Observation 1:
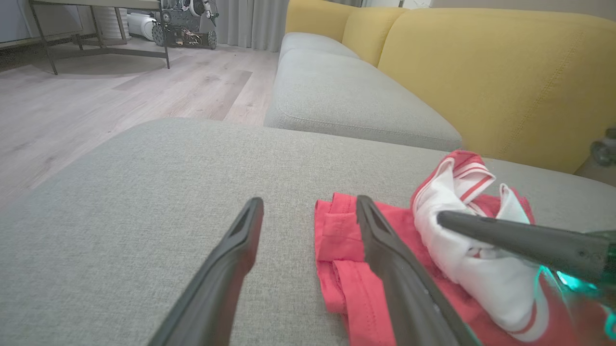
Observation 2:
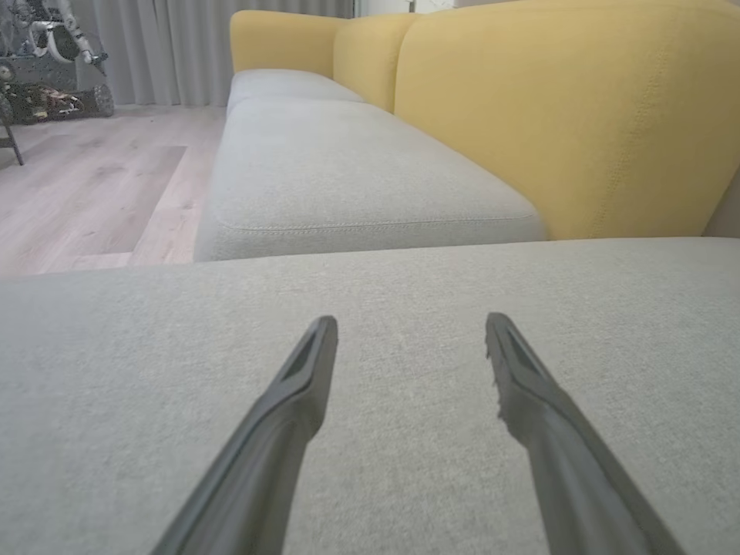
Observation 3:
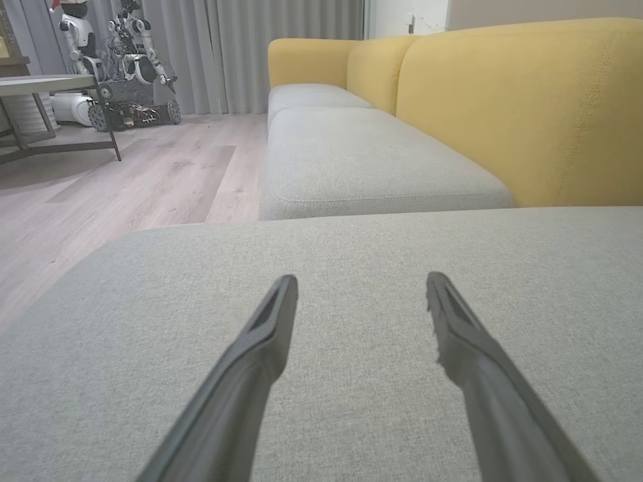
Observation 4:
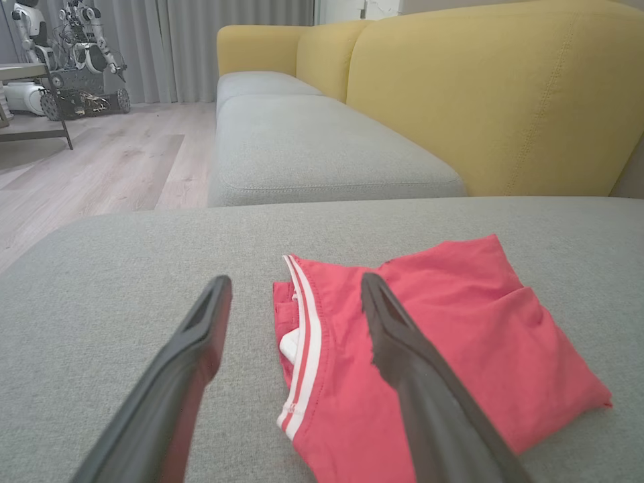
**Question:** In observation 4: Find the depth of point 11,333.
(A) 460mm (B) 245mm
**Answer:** (B)

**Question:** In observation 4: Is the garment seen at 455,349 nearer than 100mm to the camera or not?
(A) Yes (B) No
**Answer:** (B)

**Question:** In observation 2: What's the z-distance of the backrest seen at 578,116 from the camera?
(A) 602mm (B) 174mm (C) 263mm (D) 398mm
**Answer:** (A)

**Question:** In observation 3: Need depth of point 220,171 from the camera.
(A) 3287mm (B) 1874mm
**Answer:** (B)

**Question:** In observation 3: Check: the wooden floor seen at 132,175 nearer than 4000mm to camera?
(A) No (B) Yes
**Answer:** (B)

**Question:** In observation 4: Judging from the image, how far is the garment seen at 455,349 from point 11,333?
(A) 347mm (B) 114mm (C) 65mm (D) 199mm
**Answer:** (A)

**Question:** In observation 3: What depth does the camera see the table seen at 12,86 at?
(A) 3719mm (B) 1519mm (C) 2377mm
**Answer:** (B)

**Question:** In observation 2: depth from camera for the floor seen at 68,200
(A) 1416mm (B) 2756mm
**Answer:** (A)

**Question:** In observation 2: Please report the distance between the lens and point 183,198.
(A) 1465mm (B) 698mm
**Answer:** (A)

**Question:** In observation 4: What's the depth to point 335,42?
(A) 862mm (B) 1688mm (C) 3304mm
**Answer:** (B)

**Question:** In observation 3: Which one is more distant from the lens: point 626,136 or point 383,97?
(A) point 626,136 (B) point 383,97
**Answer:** (B)

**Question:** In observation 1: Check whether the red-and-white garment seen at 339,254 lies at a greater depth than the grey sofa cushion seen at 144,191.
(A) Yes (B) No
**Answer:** (B)

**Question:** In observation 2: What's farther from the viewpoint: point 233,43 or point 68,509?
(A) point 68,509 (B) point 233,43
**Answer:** (B)

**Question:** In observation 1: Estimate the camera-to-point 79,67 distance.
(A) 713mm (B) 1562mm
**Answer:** (B)

